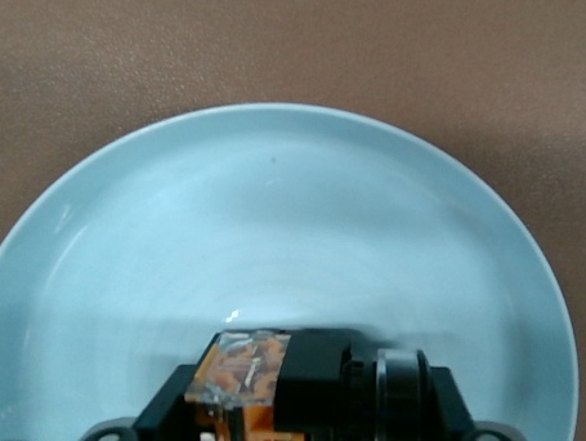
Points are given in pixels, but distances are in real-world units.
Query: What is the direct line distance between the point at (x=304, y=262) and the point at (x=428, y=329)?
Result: 1.8 in
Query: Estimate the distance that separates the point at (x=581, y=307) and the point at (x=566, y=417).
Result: 1.5 in
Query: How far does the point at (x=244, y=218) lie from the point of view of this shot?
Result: 6.0 in
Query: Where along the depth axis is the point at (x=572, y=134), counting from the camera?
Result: 6.0 in
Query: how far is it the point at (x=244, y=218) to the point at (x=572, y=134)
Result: 4.2 in
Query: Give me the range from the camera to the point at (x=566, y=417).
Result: 5.8 in
